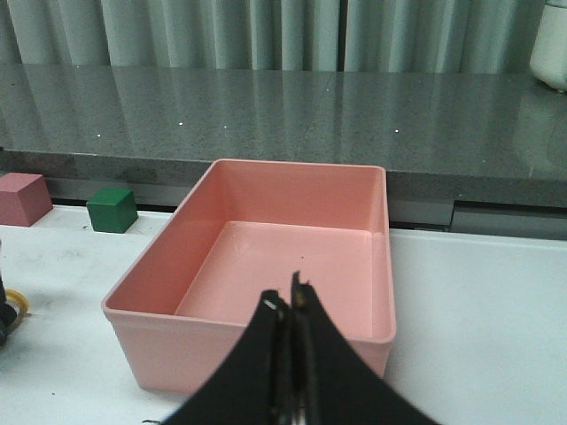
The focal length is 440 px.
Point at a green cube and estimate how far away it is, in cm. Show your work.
Position in the image: (112, 212)
Endpoints: (112, 188), (112, 232)
Size in pixels = 232 - 188 = 44 px
Actual size ≈ 6.7 cm
Depth = focal length · actual size / size in pixels = 440 · 6.7 / 44 = 67.0 cm
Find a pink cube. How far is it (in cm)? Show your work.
Position in the image: (24, 195)
Endpoints: (26, 173), (26, 226)
Size in pixels = 226 - 173 = 53 px
Actual size ≈ 8.3 cm
Depth = focal length · actual size / size in pixels = 440 · 8.3 / 53 = 68.9 cm
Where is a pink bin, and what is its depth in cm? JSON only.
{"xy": [257, 221], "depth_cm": 65.2}
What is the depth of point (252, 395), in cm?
6.9
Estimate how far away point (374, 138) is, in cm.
71.0
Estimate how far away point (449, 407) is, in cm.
38.5
